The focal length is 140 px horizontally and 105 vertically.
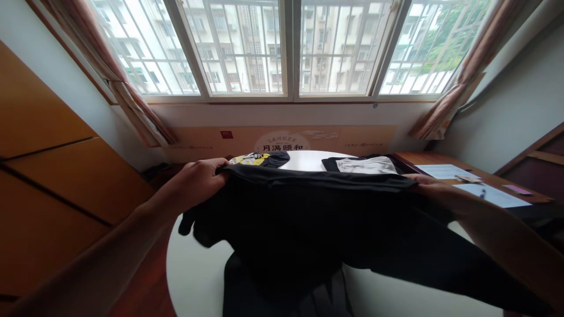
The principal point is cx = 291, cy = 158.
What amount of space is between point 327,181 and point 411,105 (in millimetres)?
1662

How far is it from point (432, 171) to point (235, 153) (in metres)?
1.781

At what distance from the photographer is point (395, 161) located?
49.76 inches

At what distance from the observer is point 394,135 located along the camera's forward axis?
147.1 centimetres

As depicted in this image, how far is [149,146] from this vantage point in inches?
51.67

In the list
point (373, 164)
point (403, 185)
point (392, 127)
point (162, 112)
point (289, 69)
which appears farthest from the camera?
point (392, 127)

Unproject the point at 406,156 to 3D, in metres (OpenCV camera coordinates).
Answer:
(1.042, -0.029, 1.276)

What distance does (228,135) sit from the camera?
1397mm

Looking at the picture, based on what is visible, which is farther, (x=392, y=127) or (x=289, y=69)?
(x=392, y=127)

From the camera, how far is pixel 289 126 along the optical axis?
4.531ft

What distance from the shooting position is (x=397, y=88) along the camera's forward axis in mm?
1654

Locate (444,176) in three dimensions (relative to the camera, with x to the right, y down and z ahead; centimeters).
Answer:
(105.6, 16.1, 97.5)

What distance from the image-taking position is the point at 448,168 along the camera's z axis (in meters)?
1.072

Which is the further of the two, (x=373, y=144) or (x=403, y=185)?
(x=373, y=144)

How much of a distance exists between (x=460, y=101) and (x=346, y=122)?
0.922 metres

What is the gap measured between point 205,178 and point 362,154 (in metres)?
1.686

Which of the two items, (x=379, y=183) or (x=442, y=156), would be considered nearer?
(x=379, y=183)

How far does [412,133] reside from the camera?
144.8cm

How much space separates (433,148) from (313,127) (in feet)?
4.242

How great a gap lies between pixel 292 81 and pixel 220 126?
2.703 feet

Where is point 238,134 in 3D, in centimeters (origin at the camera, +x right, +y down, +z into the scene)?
(-53.2, -32.6, 139.5)

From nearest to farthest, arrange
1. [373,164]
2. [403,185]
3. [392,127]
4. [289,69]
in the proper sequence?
1. [403,185]
2. [373,164]
3. [289,69]
4. [392,127]

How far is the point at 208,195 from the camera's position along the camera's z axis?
219 mm
